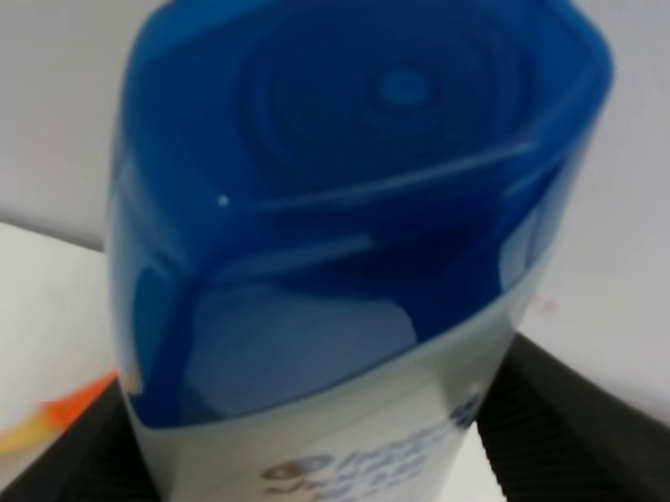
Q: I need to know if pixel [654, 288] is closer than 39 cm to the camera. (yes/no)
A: Yes.
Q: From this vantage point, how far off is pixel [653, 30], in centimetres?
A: 22 cm from the camera.
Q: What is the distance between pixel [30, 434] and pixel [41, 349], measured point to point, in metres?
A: That's roughly 0.05 m.
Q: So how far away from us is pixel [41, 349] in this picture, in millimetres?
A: I'd estimate 341 mm.
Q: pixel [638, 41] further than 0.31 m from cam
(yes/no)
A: No.
